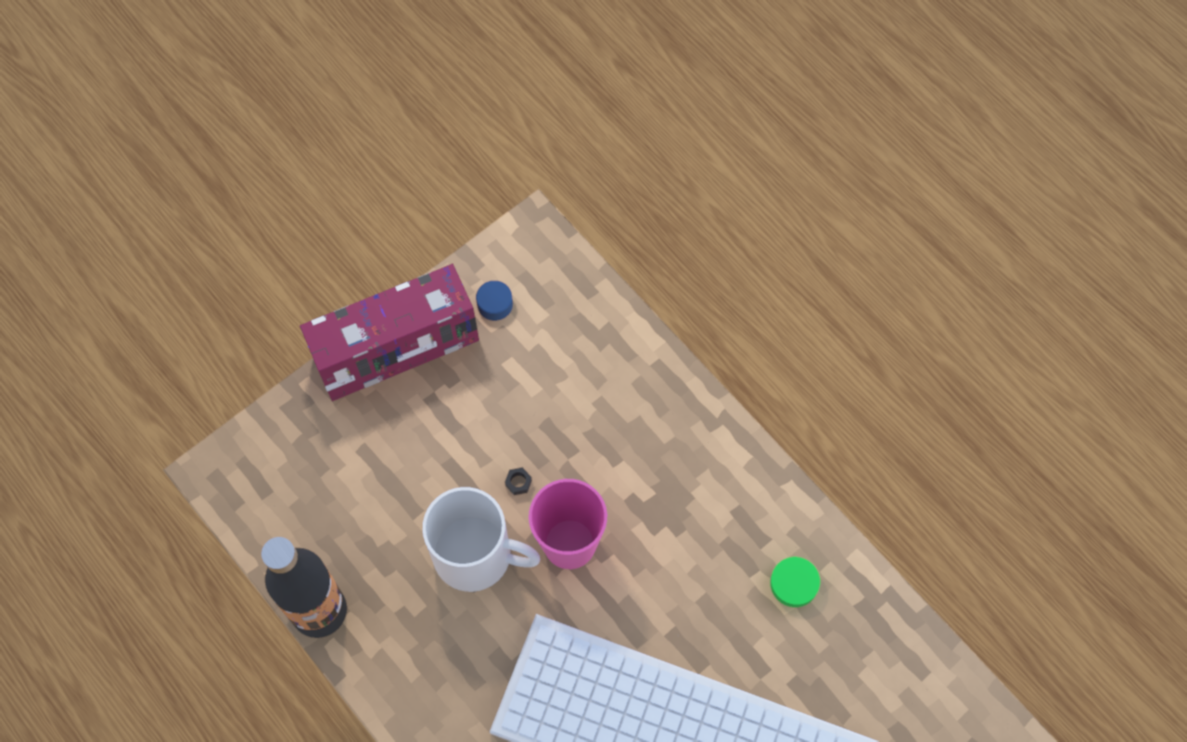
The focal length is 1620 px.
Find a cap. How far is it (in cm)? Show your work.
Position in the image: (795, 582)
Opposite edges: (783, 604), (806, 559)
Size in pixels = √((806 − 783)² + (604 − 559)²) = 51 px
Actual size ≈ 5.3 cm
Distance from the camera = focal length × actual size / size in pixels = 1620 × 5.3 / 51 = 168.4 cm
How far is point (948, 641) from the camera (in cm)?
168.7
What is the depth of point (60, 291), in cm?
257.6
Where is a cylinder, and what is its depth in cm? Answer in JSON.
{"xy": [494, 300], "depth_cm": 180.5}
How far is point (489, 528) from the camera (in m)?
1.73
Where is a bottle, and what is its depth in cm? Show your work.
Position in the image: (303, 588)
Opposite edges: (276, 603), (327, 569)
Size in pixels = √((327 − 276)² + (603 − 569)²) = 61 px
Actual size ≈ 5.8 cm
Distance from the camera = focal length × actual size / size in pixels = 1620 × 5.8 / 61 = 154.0 cm
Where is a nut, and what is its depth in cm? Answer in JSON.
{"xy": [514, 474], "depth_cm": 174.6}
